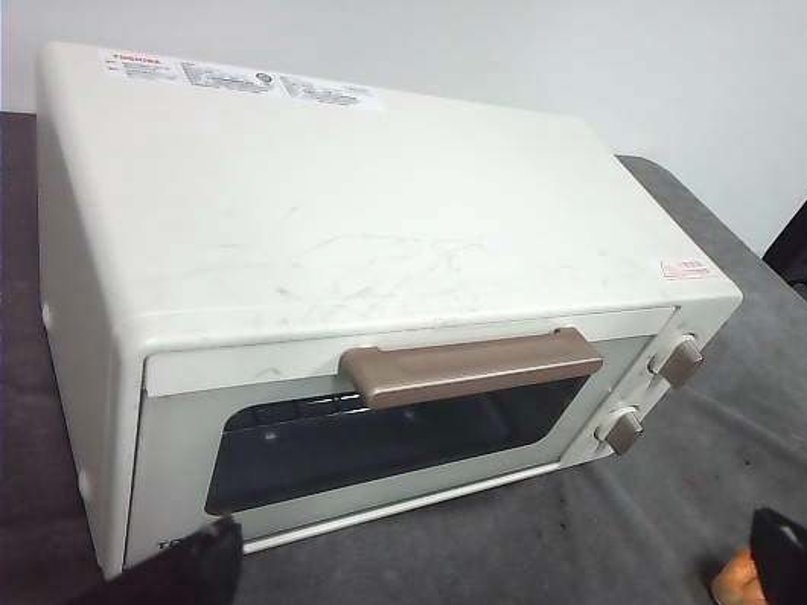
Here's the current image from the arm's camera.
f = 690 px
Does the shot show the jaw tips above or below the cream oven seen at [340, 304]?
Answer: below
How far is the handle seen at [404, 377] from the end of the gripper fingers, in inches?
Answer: 6.7
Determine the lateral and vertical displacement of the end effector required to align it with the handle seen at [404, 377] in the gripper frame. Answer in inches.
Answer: left: 1.6, down: 1.3
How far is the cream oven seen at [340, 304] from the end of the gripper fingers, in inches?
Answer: 7.2
